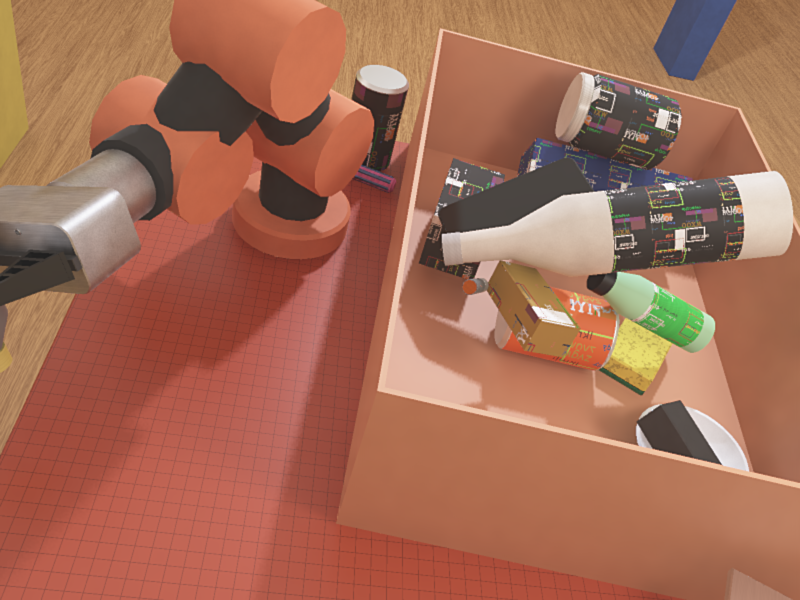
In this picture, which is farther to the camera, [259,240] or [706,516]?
[259,240]

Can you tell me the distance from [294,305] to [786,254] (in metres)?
0.510

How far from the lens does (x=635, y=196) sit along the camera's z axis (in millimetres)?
652

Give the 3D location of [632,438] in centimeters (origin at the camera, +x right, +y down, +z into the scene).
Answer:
(22.9, 13.6, 72.3)

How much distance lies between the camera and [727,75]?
3515 mm

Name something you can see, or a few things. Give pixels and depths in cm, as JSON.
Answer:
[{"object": "bottle", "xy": [654, 309], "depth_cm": 71.5}]

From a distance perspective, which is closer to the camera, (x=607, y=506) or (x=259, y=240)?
(x=607, y=506)

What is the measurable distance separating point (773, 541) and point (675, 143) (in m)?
0.596

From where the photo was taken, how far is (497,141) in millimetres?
1012

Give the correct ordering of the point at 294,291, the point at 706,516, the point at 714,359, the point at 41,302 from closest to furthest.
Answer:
1. the point at 706,516
2. the point at 294,291
3. the point at 714,359
4. the point at 41,302

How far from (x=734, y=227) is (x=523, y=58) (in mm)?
405

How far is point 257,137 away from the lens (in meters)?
0.735

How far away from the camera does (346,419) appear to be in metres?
0.667

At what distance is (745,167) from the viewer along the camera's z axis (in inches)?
34.93

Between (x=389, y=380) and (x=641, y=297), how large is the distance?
0.840 ft

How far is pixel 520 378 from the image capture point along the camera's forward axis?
74.8cm

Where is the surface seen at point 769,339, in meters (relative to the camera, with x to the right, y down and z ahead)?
(0.378, 0.040, 0.753)

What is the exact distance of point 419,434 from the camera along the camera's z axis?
0.502m
